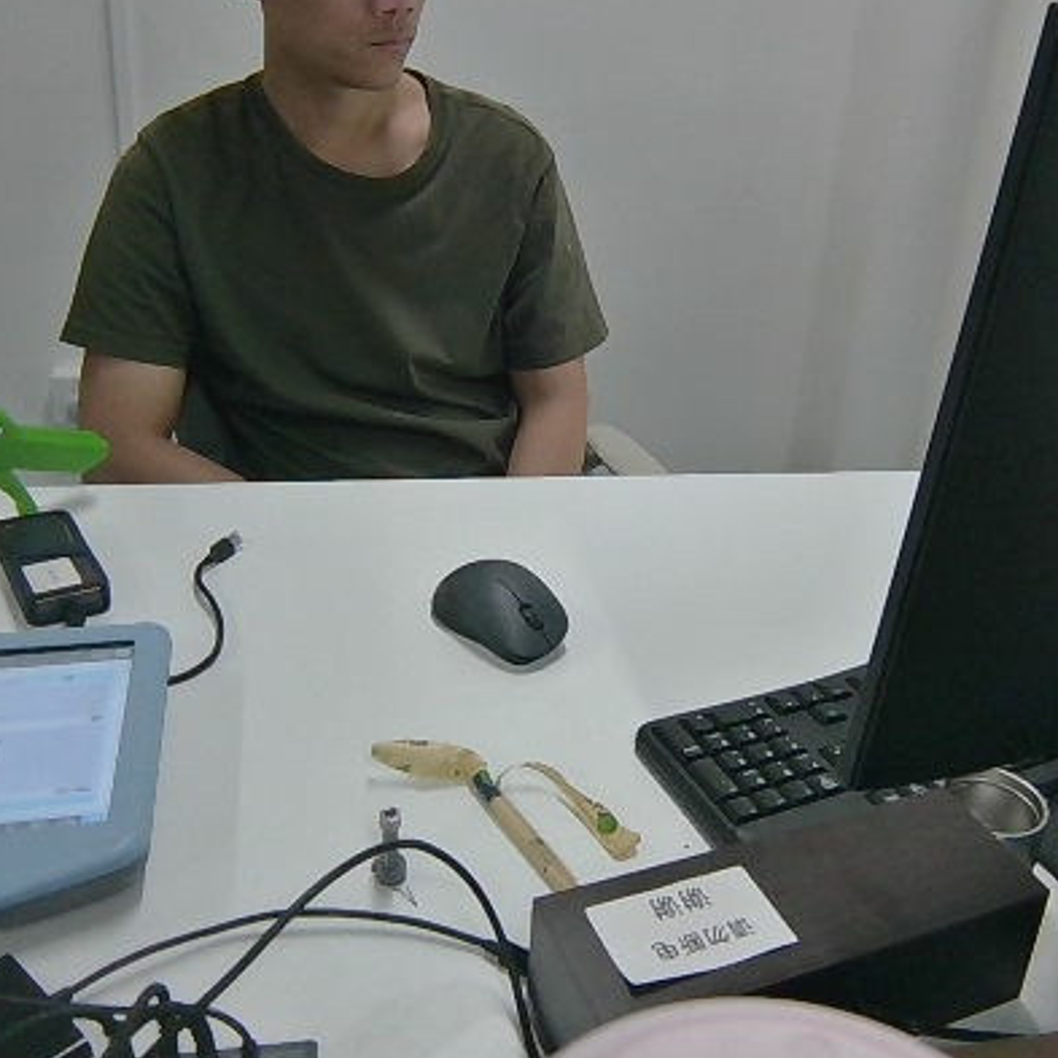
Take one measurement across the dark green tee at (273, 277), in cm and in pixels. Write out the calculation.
Actual span ≈ 49.1 cm
Endpoints: (79, 277), (588, 277)
Span in the image = 588 - 79 = 509 px
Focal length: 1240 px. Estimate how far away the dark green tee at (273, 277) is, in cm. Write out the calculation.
Distance from the camera = focal length × actual span / span in the image = 1240 × 49.1 / 509 = 119.6 cm
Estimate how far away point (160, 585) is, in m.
0.874
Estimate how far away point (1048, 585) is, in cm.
50.6
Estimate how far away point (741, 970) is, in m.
0.517
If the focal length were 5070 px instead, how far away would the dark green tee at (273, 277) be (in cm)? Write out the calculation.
Distance from the camera = focal length × actual span / span in the image = 5070 × 49.1 / 509 = 489.1 cm
